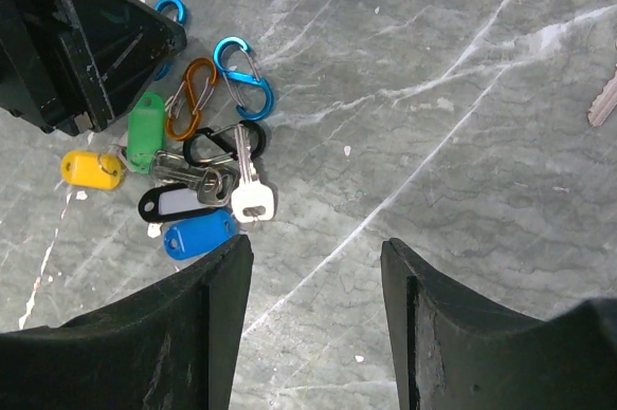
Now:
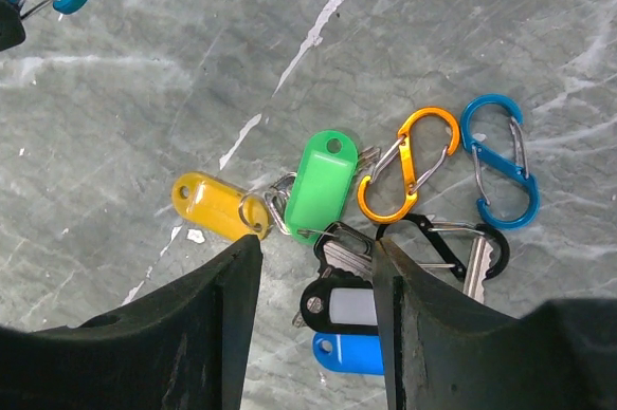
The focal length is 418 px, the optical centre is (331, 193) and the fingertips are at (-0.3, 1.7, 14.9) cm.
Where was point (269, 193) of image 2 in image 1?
[118, 148]
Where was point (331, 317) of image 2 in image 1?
[160, 211]
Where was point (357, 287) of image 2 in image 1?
[177, 189]
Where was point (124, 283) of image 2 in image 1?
[41, 247]
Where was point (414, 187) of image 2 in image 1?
[195, 109]
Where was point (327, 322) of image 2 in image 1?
[157, 215]
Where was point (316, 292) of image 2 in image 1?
[150, 198]
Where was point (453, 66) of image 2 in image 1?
[207, 30]
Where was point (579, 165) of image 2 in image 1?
[293, 65]
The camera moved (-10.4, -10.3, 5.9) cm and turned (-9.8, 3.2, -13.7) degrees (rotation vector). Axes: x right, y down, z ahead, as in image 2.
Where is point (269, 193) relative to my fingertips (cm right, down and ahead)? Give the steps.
In image 1: (118, 148)
Lens distortion: small
Without the rotation = (118, 148) rotated by (9.8, -3.2, 13.7) degrees = (104, 15)
Parallax in y = 15 − 193 = -178 px
Pixels from centre = 15 − 193 = -178 px
Depth = (focal length × move down − pixels from centre × move ahead) / parallax = (418 × (-10.3) − (-178) × 5.9) / (-178) = (-4305.4 − (-1050.2)) / (-178) = -3255.2 / (-178) = 18.3 cm
Right of the camera = (x − centre x) × depth / focal length = (269 − 331) × 18.3 / 418 = -2.7 cm
Down from the camera = (y − centre y) × depth / focal length = (193 − 193) × 18.3 / 418 = 0.0 cm
From the fingertips = (right, down, depth) − fingertips = (-2.7, 0.0, 18.3) − (-0.3, 1.7, 14.9) = (-2.4, -1.7, 3.4) cm
Between the fingers? no
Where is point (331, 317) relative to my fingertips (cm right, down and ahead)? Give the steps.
In image 1: (160, 211)
Lens distortion: small
Without the rotation = (160, 211) rotated by (9.8, -3.2, 13.7) degrees = (139, 94)
Parallax in y = 94 − 317 = -223 px
Pixels from centre = 94 − 193 = -99 px
Depth = (focal length × move down − pixels from centre × move ahead) / parallax = (418 × (-10.3) − (-99) × 5.9) / (-223) = (-4305.4 − (-584.1)) / (-223) = -3721.3 / (-223) = 16.7 cm
Right of the camera = (x − centre x) × depth / focal length = (331 − 331) × 16.7 / 418 = 0.0 cm
Down from the camera = (y − centre y) × depth / focal length = (317 − 193) × 16.7 / 418 = 5.0 cm
From the fingertips = (right, down, depth) − fingertips = (0.0, 5.0, 16.7) − (-0.3, 1.7, 14.9) = (0.3, 3.3, 1.8) cm
Between the fingers? no
